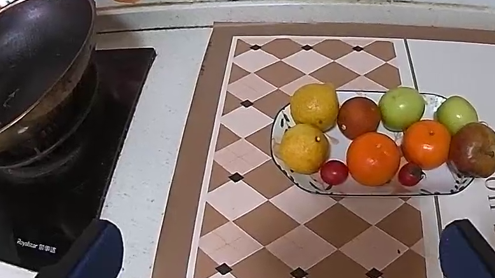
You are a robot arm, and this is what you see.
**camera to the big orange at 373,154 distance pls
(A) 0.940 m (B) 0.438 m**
(B) 0.438 m

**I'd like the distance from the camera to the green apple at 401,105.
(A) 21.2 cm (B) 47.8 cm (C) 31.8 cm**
(B) 47.8 cm

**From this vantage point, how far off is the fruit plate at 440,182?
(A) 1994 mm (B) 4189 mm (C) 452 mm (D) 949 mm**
(C) 452 mm

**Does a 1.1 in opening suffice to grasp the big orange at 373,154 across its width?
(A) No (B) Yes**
(A) No

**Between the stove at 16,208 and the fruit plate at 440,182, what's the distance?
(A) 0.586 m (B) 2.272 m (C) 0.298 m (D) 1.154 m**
(A) 0.586 m

